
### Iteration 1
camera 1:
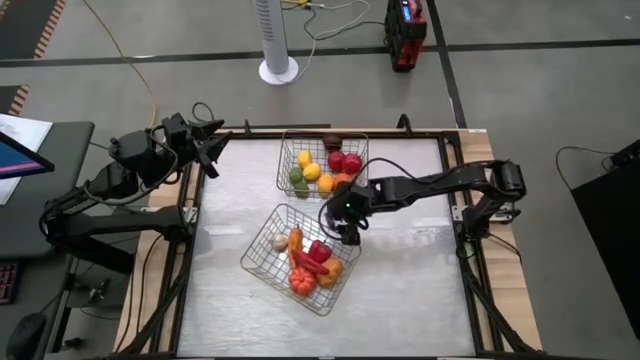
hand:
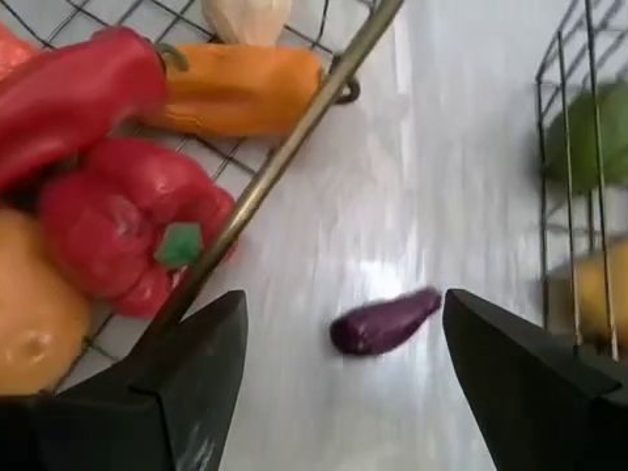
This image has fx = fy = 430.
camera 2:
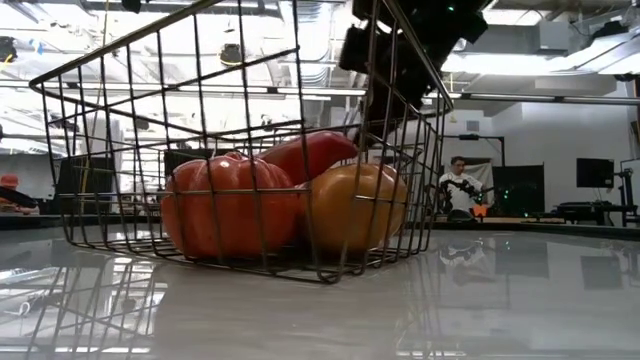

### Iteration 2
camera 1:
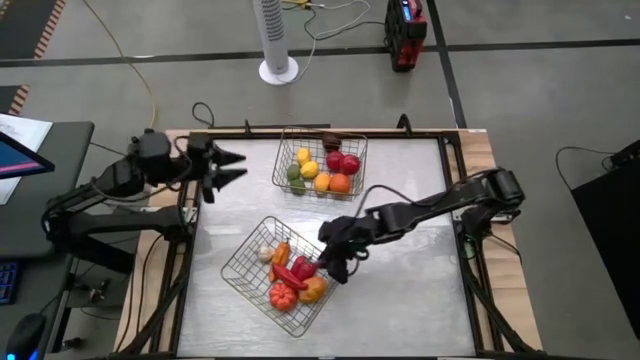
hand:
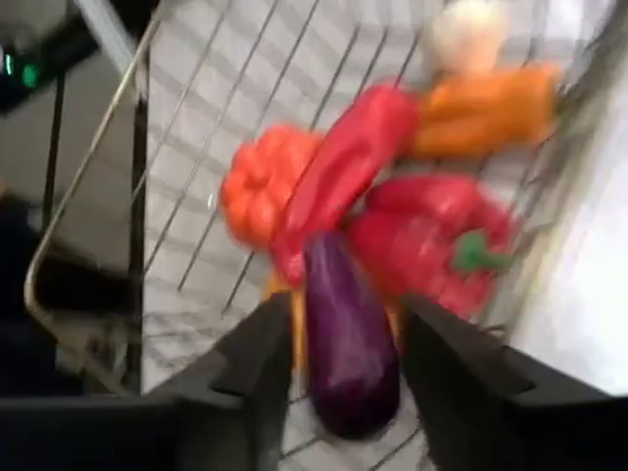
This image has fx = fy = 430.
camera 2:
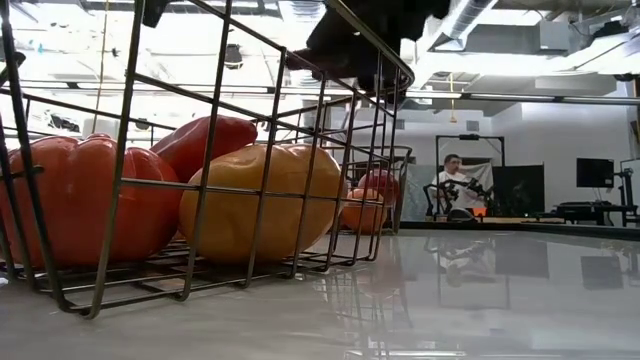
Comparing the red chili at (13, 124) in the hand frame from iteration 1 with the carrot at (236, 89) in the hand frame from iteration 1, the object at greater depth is the carrot.
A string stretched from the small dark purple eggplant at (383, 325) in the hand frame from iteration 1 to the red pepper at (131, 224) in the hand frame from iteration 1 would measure 11.7 cm.
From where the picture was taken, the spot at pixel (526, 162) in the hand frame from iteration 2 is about 24.7 cm away.
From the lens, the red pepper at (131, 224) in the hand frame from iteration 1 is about 16.2 cm away.
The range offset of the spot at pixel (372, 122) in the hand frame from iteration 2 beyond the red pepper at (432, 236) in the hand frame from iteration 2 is 3.2 cm.
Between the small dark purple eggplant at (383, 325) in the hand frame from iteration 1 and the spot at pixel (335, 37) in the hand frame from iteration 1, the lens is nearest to the small dark purple eggplant at (383, 325) in the hand frame from iteration 1.
